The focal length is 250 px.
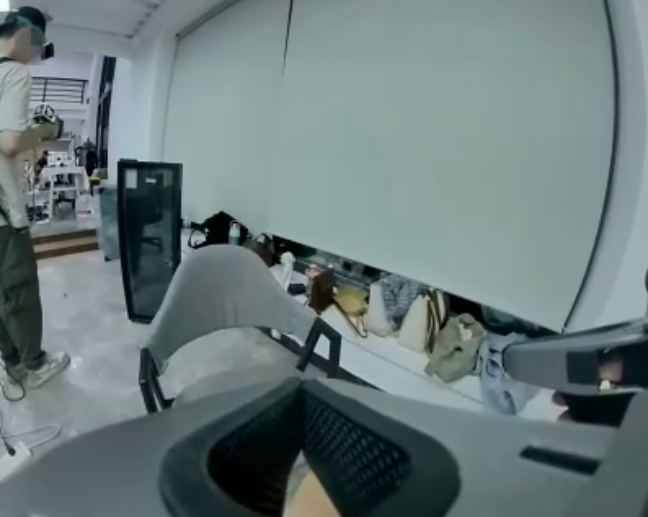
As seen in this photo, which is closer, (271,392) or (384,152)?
(271,392)

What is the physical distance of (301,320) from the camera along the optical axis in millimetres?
798

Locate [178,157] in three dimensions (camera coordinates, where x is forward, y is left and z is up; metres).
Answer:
(2.239, 1.511, 1.082)

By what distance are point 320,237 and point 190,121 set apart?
6.212 feet

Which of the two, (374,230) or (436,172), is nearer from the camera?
(436,172)

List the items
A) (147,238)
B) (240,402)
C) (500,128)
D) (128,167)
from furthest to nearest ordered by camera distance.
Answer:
(147,238)
(128,167)
(500,128)
(240,402)

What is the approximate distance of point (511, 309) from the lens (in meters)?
0.993

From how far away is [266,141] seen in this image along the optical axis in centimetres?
159.2

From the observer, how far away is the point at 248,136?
168.0cm

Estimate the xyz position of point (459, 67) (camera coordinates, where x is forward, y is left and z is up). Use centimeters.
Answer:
(92.2, -64.7, 88.0)

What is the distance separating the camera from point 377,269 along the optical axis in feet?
4.502

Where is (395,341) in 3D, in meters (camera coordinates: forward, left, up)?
(1.110, -0.338, -0.386)

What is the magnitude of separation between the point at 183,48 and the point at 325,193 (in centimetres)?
262.9

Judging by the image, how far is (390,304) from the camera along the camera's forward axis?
3.582 feet

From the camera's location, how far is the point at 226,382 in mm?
647

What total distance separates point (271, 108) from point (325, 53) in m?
0.512

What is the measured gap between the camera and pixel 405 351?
1.077m

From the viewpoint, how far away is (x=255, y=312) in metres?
0.809

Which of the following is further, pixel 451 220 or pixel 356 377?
pixel 356 377

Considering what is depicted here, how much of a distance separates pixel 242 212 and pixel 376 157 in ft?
3.605

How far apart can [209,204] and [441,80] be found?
6.349 feet

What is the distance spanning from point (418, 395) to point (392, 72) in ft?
5.264

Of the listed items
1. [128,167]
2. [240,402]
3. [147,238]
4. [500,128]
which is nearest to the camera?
[240,402]
